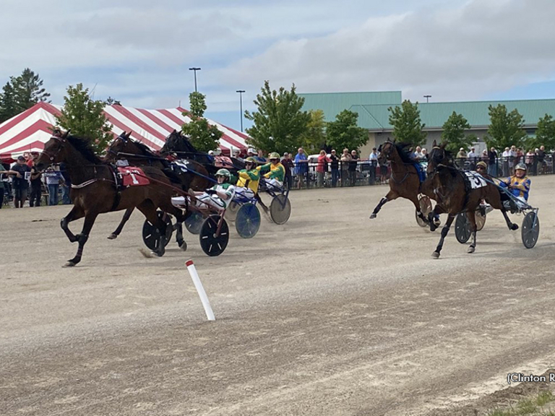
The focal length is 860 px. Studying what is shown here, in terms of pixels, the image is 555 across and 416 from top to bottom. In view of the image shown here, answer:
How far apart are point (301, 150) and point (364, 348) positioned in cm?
2429

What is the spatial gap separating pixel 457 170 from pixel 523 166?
3.13m

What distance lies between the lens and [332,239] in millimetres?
16070

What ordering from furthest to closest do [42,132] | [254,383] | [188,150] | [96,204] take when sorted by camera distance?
[42,132], [188,150], [96,204], [254,383]

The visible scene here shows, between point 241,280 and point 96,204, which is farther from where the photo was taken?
point 96,204

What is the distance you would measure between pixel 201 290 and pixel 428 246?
681 cm

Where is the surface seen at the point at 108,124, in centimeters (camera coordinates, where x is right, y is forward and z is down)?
(-712, 3645, -351)

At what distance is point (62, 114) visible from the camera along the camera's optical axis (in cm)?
3509

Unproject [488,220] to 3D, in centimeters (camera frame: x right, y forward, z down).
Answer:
(469, 1905, 28)

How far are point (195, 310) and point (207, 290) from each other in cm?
132

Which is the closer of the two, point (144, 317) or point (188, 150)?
point (144, 317)

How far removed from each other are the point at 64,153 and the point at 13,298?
3387mm

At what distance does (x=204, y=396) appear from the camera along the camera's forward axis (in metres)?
5.96

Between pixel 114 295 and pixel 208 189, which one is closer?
pixel 114 295

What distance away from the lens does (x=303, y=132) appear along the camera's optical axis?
39.8 m

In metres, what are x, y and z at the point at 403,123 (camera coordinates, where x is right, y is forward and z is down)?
(7.64, 51.95, -5.14)

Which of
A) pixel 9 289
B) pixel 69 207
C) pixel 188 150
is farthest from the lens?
pixel 69 207

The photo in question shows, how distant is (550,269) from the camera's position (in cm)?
1177

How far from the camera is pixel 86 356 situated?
716 centimetres

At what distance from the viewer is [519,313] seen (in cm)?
873

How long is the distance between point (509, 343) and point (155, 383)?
3111 mm

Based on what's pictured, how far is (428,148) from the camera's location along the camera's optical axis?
70.8 metres

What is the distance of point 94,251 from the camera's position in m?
14.5
